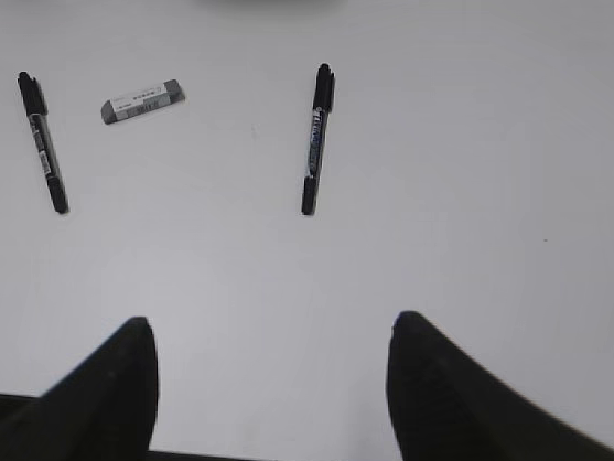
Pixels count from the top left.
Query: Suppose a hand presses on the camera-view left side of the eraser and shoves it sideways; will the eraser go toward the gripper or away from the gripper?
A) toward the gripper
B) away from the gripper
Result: A
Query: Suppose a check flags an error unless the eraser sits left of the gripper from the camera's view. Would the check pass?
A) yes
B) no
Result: A
